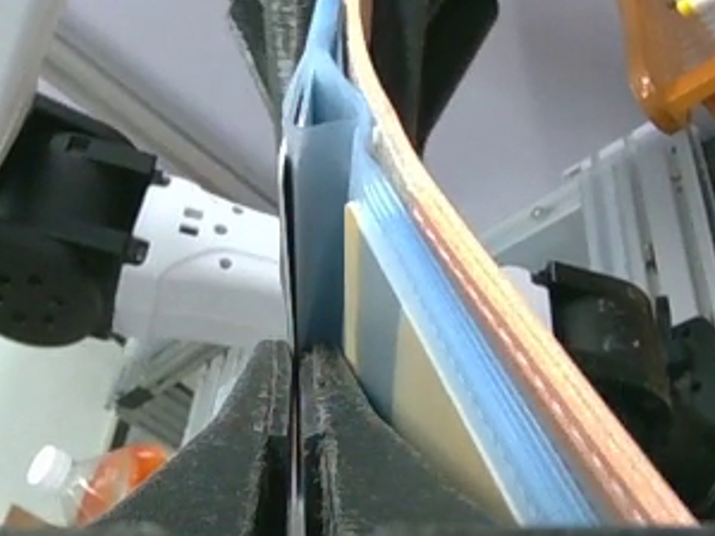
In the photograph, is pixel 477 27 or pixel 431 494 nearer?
pixel 431 494

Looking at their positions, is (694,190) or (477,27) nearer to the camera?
(477,27)

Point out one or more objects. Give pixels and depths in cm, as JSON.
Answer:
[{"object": "pale credit card", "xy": [312, 206], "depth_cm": 12.6}, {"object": "tan-orange credit card", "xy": [395, 360], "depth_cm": 11.0}]

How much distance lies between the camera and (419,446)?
4.11 inches

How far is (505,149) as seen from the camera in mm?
745

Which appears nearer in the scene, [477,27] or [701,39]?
[477,27]

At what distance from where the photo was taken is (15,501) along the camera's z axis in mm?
2657

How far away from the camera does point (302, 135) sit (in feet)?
0.408

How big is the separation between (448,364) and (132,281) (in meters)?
0.326

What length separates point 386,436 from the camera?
0.332 ft

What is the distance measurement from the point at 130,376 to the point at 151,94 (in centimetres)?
70.7

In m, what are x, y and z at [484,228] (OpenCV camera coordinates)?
(0.106, -0.034, 0.804)

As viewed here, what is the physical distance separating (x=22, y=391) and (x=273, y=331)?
8.317 ft

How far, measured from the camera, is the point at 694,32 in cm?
48.9

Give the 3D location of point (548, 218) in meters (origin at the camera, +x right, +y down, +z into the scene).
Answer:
(0.149, -0.039, 0.747)

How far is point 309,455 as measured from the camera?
0.318 ft

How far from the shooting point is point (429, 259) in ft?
0.337

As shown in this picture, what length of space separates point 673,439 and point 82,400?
2604mm
